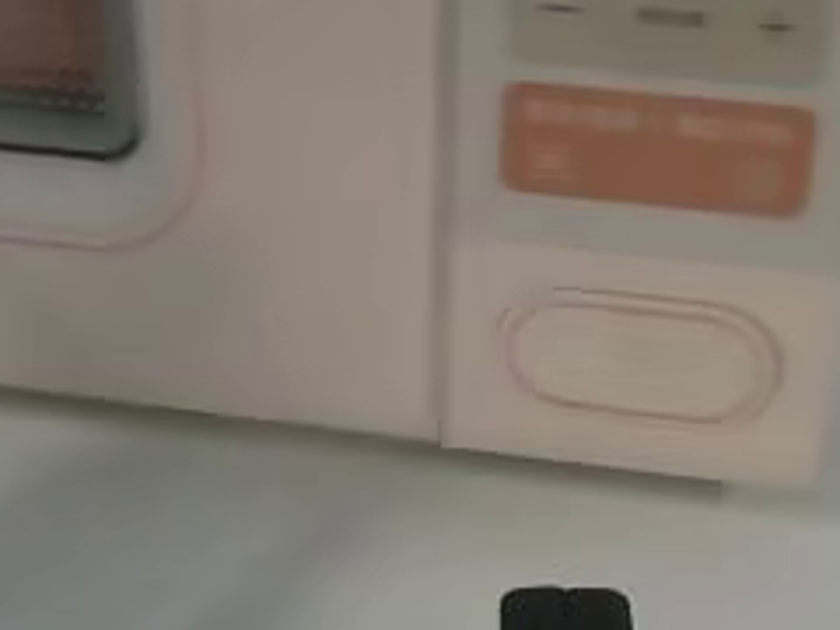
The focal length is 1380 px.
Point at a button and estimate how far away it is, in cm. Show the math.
Pixel: (593, 351)
Edge pixels: (510, 345), (775, 371)
Apparent size = sqrt((775 - 510)^2 + (371 - 345)^2) = 266 px
Actual size: about 5.3 cm
Distance from the camera = focal length * actual size / apparent size = 1380 * 5.3 / 266 = 27.5 cm
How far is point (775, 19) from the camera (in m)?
0.246
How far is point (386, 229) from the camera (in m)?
0.276
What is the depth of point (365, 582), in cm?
27.7
